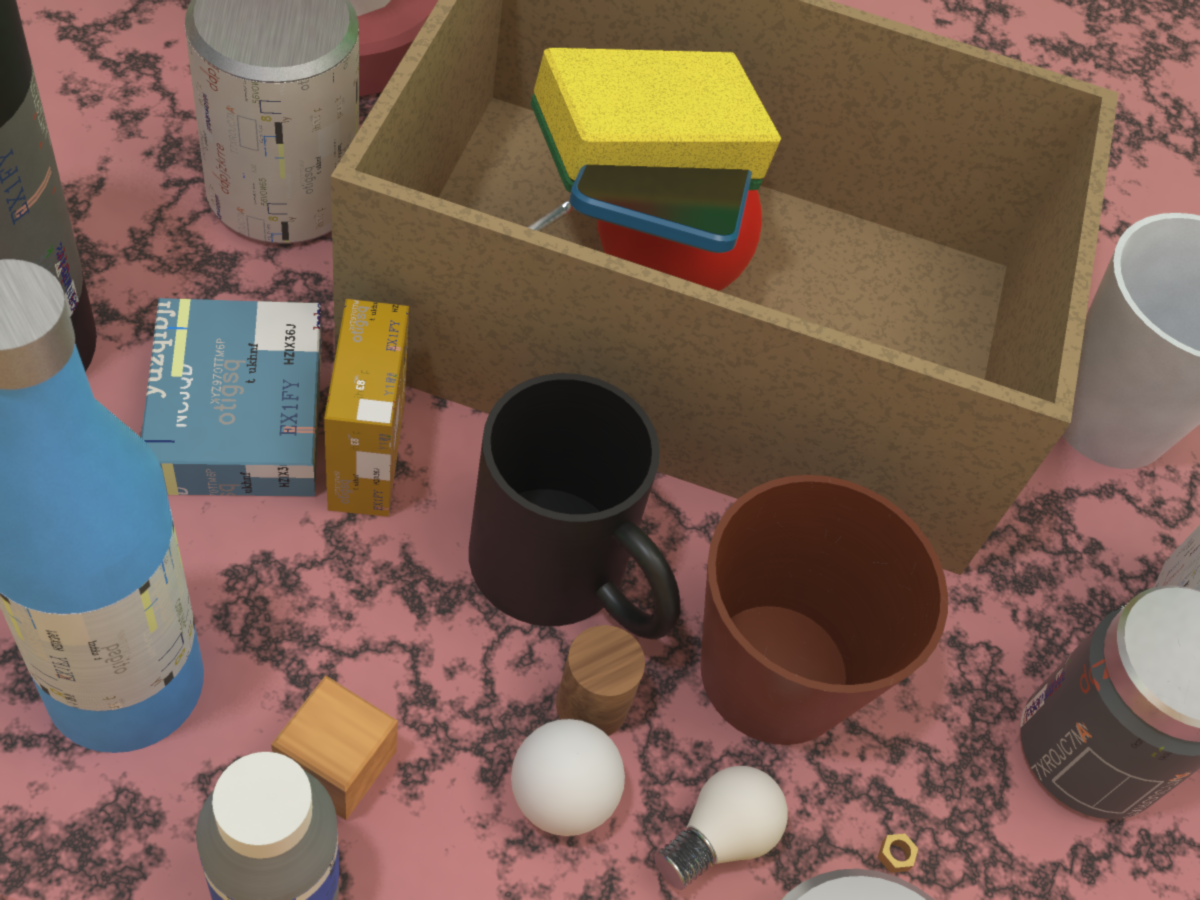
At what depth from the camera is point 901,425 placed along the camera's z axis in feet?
1.870

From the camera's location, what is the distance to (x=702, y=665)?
58.2 cm

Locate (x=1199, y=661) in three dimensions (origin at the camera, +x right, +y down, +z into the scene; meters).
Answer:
(0.218, 0.077, 0.518)

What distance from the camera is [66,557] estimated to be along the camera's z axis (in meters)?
0.423

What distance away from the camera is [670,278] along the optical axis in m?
0.552

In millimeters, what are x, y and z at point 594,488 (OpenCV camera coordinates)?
(-2, 17, 616)

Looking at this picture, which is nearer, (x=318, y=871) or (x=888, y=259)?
(x=318, y=871)

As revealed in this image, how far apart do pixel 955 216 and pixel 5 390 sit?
50.2cm

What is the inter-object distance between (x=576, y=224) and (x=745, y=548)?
225 millimetres

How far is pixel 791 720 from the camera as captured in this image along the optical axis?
0.545 metres

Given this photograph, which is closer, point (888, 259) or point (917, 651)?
point (917, 651)

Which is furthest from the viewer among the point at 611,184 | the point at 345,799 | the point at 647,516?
the point at 647,516

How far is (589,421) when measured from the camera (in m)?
0.582

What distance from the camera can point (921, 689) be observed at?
0.603m

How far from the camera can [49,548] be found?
0.420 metres

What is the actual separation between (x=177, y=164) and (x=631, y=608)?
33.1 cm

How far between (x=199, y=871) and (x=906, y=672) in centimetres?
26.7
